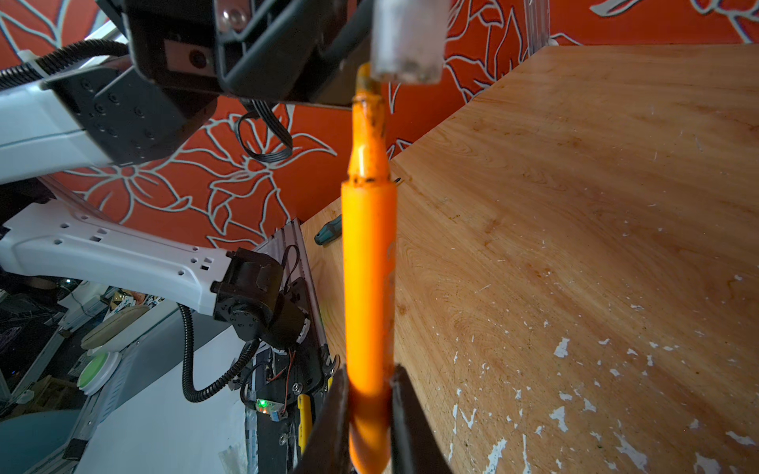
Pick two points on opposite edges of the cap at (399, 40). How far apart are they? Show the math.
Real size ≈ 1.5 cm
Edges: (371, 39), (445, 43)
Size in the image = √((445 − 371)² + (43 − 39)²) = 74 px
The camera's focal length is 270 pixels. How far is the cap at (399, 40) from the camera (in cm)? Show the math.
Distance from the camera = focal length × real size ÷ size in the image = 270 × 1.5 ÷ 74 = 5.5 cm
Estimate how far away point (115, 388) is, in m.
0.566
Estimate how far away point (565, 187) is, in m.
0.359
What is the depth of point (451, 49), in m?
0.613
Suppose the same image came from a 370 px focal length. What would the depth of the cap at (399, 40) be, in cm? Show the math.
Distance from the camera = focal length × real size ÷ size in the image = 370 × 1.5 ÷ 74 = 7.5 cm
